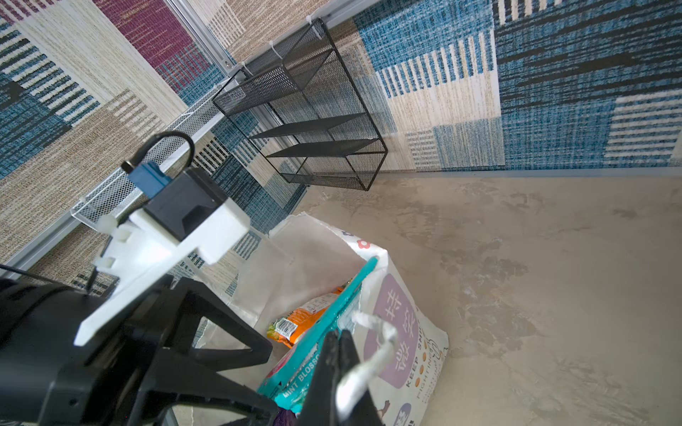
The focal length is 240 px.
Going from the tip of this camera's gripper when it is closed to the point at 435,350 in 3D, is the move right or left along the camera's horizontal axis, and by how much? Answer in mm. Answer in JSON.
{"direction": "right", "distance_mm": 122}

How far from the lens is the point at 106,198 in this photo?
50.9cm

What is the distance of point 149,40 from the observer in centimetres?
57.6

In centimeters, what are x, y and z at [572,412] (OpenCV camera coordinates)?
(25.9, 20.8, 26.3)

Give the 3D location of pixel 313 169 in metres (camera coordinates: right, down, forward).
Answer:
(-0.079, -0.128, 0.811)

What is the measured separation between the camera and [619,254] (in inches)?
12.71

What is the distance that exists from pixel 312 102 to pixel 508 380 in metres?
0.657

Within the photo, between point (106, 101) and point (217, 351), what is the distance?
0.636 m

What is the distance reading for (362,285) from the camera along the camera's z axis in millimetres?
194

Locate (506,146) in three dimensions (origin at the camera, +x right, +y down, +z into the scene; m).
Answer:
(0.340, -0.120, 0.480)

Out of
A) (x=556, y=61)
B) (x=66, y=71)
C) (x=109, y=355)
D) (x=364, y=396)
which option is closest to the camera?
(x=364, y=396)

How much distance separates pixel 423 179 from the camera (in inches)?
23.46

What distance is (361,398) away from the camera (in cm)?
6.3

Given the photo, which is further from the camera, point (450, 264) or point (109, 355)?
point (450, 264)

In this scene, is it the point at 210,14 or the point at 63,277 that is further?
the point at 210,14

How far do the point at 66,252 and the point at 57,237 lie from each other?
45 mm

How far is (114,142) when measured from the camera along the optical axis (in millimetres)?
547

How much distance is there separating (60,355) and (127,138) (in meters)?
0.625

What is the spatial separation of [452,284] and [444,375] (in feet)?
0.423

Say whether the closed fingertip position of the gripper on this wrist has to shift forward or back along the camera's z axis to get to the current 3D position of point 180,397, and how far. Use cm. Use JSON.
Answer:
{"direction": "forward", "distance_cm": 2.3}

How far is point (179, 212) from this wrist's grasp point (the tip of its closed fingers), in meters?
0.098

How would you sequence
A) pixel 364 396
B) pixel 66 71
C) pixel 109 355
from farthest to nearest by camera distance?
pixel 66 71 > pixel 109 355 > pixel 364 396

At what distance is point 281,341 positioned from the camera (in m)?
0.279

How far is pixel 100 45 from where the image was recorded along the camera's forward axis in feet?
1.699

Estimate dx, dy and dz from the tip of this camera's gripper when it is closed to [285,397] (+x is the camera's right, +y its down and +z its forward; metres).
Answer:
(-0.033, 0.065, 0.064)

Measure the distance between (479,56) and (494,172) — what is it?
216mm

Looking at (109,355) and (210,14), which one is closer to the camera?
(109,355)
